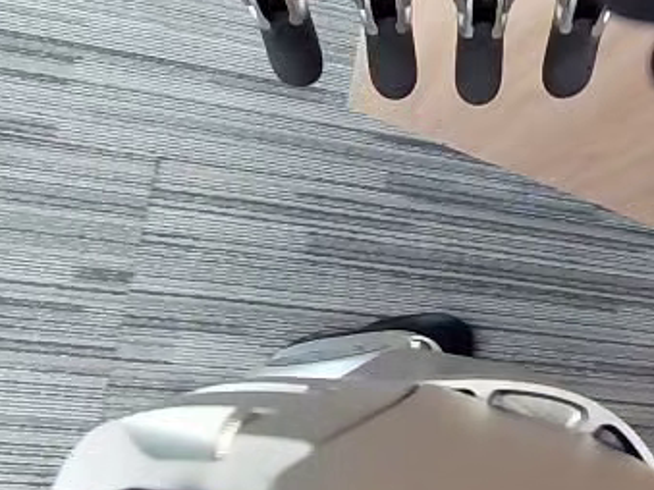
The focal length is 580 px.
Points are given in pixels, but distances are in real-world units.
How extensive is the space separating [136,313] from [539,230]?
412mm

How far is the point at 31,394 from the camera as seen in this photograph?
59.8 cm

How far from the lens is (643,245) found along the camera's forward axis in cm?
62.2

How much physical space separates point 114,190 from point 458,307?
35.6cm

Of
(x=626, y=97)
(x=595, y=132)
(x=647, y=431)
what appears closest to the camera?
(x=626, y=97)

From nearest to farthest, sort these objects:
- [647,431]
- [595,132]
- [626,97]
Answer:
1. [626,97]
2. [595,132]
3. [647,431]

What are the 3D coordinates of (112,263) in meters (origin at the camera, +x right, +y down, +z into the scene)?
(-0.193, 0.014, 0.611)

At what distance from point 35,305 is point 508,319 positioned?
0.447 m

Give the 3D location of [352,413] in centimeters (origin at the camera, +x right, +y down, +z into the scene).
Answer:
(0.6, 3.6, 13.0)

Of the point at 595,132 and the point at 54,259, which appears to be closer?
the point at 595,132

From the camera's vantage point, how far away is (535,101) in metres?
0.397

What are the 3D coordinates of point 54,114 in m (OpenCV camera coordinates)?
(-0.252, -0.128, 0.625)

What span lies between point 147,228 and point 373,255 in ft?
0.711

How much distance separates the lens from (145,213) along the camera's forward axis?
24.30 inches

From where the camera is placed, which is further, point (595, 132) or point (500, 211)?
point (500, 211)

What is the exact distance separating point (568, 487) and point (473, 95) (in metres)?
0.110

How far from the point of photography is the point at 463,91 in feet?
0.554

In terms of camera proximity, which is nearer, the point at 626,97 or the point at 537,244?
the point at 626,97

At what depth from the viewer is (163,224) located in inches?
24.24

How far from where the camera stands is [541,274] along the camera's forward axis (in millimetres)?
616

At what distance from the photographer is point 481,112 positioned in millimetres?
456

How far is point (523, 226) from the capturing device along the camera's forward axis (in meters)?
0.622

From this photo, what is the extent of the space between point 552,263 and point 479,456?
55.1 centimetres
